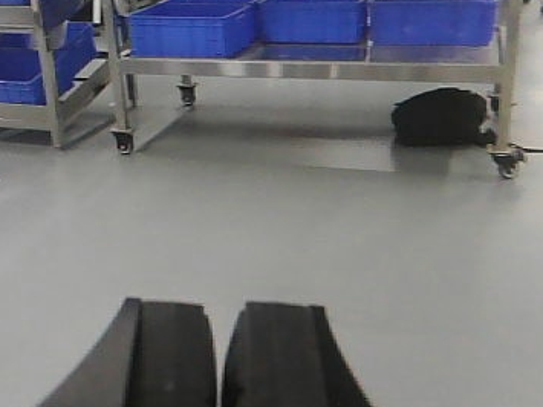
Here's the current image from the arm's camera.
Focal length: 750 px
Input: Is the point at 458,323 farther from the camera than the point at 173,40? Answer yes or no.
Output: no
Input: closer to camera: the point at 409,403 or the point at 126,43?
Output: The closer one is the point at 409,403.
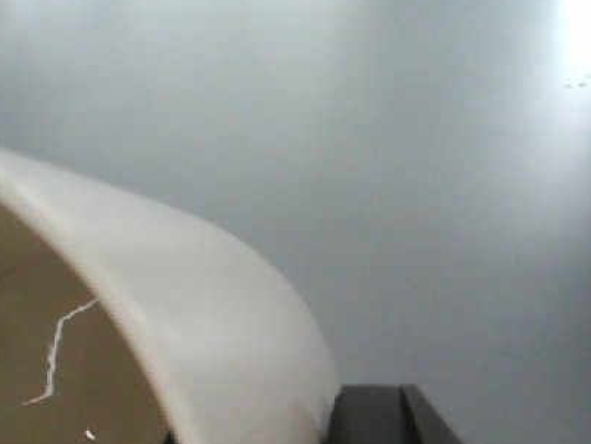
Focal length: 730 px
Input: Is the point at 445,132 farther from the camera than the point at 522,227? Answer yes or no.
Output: yes
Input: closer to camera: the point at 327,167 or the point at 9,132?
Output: The closer one is the point at 327,167.
